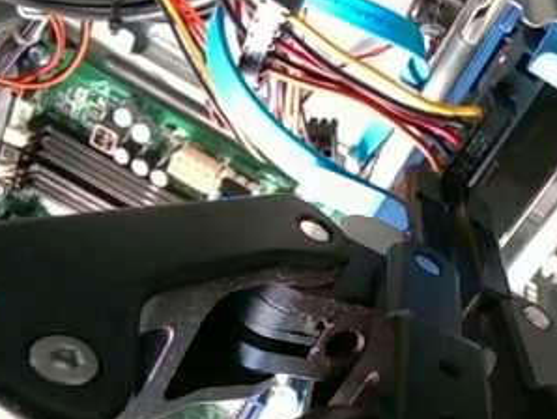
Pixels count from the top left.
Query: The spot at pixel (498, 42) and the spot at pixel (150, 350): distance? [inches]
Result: 3.9
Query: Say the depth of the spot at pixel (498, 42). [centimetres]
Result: 15.3
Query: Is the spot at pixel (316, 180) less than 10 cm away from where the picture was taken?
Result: nope
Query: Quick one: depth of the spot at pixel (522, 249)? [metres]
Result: 0.166
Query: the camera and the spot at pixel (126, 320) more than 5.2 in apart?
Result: nope
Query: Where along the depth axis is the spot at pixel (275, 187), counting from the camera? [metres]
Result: 0.333
